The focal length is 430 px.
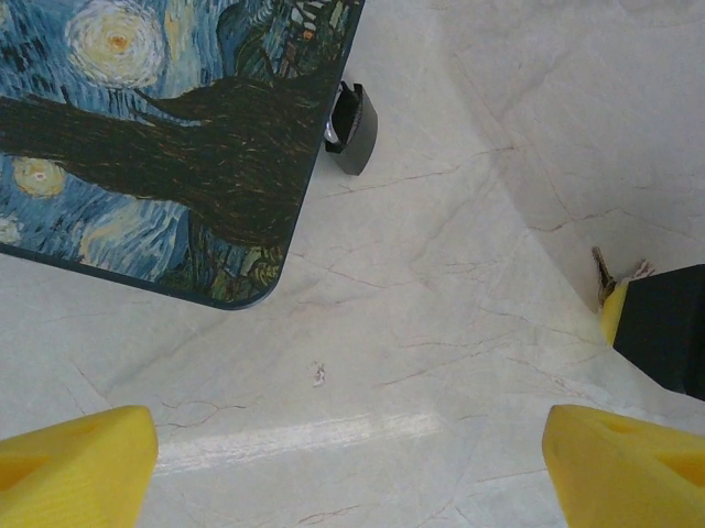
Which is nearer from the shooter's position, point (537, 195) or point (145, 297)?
point (145, 297)

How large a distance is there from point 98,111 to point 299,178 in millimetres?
56

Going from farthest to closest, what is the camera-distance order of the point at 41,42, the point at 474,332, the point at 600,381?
the point at 600,381
the point at 474,332
the point at 41,42

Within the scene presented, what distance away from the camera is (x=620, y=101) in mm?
257

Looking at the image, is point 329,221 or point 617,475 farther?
point 329,221

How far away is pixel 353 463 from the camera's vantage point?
0.719ft

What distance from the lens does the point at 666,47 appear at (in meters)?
0.265

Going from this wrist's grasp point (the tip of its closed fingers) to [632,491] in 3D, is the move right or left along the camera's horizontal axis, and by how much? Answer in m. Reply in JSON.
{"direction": "right", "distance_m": 0.044}

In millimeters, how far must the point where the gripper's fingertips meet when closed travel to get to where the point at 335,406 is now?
127

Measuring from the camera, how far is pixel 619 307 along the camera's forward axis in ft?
0.737

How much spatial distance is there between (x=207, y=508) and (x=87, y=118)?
0.175 meters

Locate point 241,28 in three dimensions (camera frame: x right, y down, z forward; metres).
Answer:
(-0.030, -0.068, 0.122)

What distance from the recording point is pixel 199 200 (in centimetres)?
12.1

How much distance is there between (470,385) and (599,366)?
0.091 m

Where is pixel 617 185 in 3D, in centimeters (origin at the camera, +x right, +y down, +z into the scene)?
(16.4, -4.9, 25.9)

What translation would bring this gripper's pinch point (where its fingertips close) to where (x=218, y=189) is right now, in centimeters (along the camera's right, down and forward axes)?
(-3.7, -5.7, 3.0)

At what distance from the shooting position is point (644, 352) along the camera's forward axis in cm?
20.7

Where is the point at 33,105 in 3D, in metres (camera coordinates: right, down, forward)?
(-0.079, -0.041, 0.108)

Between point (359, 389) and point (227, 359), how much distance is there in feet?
0.221

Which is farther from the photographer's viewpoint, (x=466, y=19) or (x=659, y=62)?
(x=659, y=62)

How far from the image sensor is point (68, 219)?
0.112 m

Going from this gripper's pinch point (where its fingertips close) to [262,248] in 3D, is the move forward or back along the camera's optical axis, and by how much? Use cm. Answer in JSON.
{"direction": "forward", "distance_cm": 3.4}

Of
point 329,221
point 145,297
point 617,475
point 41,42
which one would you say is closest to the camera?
point 617,475

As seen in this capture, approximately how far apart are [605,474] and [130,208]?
0.402 ft

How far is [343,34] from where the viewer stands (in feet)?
0.429

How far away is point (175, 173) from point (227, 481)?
152 millimetres

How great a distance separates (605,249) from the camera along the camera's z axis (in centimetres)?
25.9
